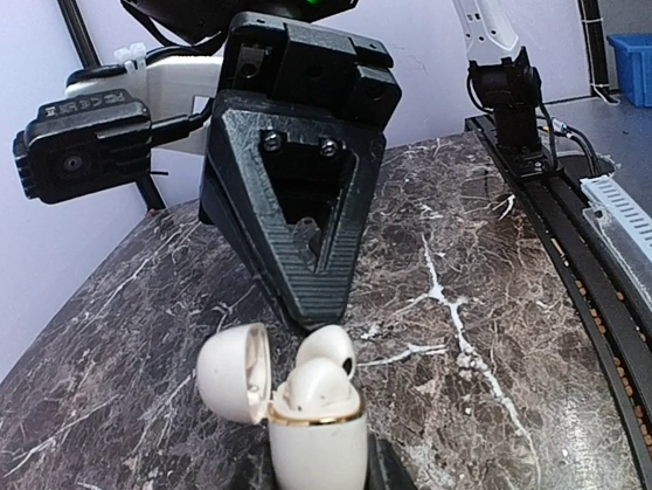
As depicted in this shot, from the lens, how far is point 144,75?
0.137 metres

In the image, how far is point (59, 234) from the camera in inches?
24.73

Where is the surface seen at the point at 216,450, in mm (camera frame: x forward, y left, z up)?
(267, 81, -155)

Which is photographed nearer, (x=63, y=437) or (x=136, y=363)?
(x=63, y=437)

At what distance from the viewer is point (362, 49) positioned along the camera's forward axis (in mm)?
140

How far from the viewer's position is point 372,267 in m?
0.411

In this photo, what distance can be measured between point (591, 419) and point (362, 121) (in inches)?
8.66

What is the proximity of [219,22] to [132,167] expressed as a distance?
94 millimetres

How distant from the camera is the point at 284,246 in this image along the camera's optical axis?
0.397ft

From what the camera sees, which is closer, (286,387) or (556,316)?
(286,387)

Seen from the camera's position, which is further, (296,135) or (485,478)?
(485,478)

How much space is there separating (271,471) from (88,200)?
2.654 ft

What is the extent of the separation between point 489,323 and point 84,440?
378 millimetres

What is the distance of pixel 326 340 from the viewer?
0.098 meters

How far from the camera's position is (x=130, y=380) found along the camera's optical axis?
0.363m

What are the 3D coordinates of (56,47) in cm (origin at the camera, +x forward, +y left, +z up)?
(65.2, 57.4, 42.6)

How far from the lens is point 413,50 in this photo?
0.670 m

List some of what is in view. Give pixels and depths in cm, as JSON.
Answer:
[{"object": "open white charging case", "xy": [320, 461], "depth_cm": 7.2}]
